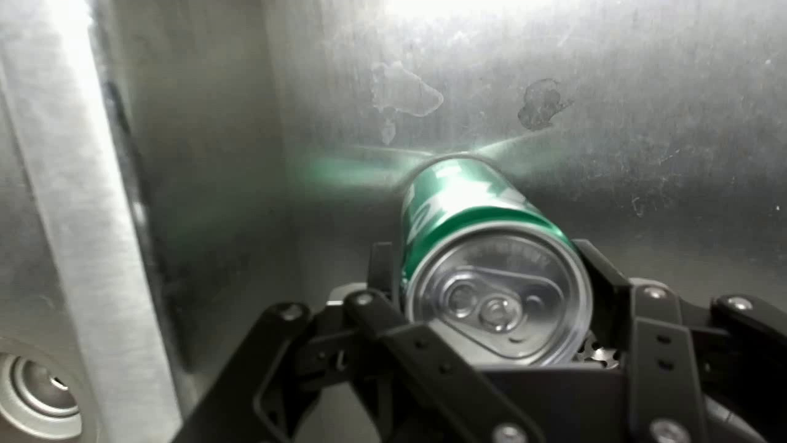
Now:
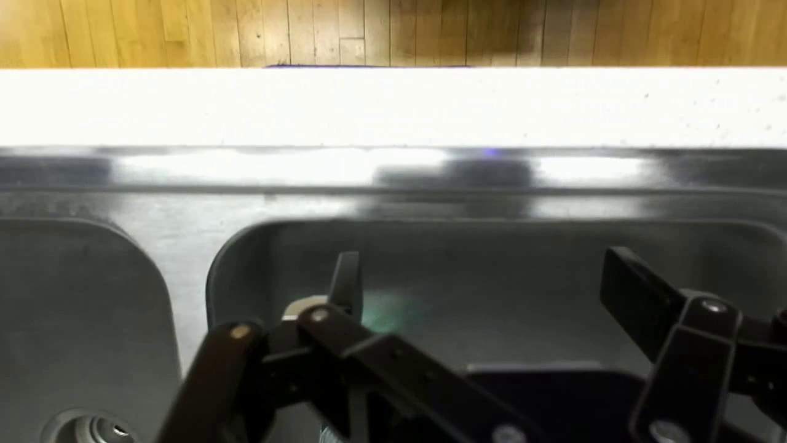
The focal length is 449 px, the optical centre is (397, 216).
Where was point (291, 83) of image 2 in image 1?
out of view
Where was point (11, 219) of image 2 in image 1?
out of view
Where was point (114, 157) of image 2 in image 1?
out of view
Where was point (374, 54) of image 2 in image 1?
out of view
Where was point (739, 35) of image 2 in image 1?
out of view
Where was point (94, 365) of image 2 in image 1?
out of view
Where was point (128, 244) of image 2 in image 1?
out of view
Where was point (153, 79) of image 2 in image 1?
out of view
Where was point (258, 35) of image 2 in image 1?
out of view
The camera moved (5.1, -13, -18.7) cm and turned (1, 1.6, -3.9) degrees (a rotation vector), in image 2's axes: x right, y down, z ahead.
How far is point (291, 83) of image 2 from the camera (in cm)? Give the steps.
In image 1: out of view, so can't triangulate
Depth ≈ 23.2 cm
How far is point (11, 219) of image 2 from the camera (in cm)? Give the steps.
In image 1: out of view, so can't triangulate
Depth ≈ 26.2 cm
